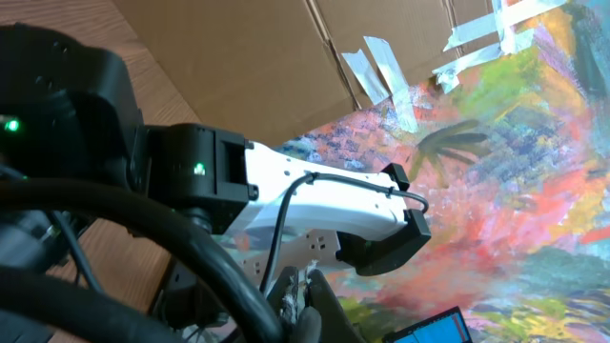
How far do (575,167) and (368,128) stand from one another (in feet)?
2.422

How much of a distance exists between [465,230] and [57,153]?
1316mm

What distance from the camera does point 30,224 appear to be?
17.3 centimetres

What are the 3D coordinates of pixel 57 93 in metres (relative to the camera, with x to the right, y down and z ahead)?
(-0.118, -0.037, 0.146)

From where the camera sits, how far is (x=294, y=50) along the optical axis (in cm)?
82.3

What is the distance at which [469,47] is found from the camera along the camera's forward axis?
820 mm

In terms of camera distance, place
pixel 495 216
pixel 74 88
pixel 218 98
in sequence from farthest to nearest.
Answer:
pixel 495 216, pixel 218 98, pixel 74 88

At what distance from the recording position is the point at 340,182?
0.994ft

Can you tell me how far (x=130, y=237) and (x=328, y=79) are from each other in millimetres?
620

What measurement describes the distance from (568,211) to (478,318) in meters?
0.727

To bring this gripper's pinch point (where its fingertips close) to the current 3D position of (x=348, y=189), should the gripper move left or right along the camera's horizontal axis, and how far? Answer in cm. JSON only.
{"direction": "right", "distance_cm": 4.2}

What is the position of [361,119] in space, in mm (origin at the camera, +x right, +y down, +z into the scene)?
(170, -161, 946)

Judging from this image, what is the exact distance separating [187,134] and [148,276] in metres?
0.422

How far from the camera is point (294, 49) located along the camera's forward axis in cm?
82.1

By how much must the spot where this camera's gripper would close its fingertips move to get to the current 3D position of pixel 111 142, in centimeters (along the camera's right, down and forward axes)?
(-11.2, -5.1, 8.2)

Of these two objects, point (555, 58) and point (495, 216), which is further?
point (495, 216)

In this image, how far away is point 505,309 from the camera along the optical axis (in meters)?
1.510

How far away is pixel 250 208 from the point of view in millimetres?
235

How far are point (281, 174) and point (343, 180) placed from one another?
2.86 inches

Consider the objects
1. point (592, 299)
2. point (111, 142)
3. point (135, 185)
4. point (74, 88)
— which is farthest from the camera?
point (592, 299)

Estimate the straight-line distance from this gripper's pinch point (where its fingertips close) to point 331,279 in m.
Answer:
1.365

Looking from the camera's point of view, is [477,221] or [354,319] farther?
[354,319]

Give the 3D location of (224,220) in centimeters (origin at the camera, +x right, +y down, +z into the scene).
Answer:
(-6.2, 3.7, 23.7)

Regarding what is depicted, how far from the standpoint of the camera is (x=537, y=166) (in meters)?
1.042

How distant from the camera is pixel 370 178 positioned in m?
0.340

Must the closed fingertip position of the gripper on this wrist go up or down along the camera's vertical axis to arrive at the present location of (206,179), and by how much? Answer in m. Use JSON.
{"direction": "up", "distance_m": 0.029}

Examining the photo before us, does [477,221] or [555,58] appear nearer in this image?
[555,58]
